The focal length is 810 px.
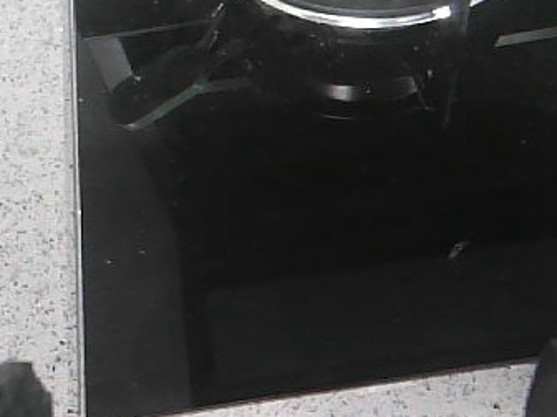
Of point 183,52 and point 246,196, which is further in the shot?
point 183,52

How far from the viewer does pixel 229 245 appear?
324 millimetres

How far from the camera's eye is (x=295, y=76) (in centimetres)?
35.7

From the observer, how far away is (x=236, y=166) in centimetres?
34.0

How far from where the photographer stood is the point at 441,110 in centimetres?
34.1

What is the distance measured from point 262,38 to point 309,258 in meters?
0.11

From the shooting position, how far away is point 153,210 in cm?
33.5

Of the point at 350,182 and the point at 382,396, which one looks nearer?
the point at 382,396

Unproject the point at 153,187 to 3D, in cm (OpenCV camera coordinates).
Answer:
(-5.2, -0.8, 34.0)

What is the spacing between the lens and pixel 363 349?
0.30m

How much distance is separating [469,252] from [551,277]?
1.24 inches

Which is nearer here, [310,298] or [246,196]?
[310,298]

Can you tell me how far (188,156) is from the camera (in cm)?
34.5

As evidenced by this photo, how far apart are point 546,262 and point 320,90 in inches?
4.71

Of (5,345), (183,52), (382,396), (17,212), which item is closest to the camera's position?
(382,396)

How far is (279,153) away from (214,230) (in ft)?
0.14

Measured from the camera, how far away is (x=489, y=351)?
0.965 feet

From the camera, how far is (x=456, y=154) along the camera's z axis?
0.33 meters

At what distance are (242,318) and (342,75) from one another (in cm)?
11.7

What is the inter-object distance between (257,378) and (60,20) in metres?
0.20

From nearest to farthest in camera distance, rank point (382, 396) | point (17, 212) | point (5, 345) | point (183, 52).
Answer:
point (382, 396)
point (5, 345)
point (17, 212)
point (183, 52)

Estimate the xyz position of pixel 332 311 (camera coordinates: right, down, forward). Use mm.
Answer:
(21, 39, 307)

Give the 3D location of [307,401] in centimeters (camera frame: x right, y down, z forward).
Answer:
(1.1, 7.1, 29.4)
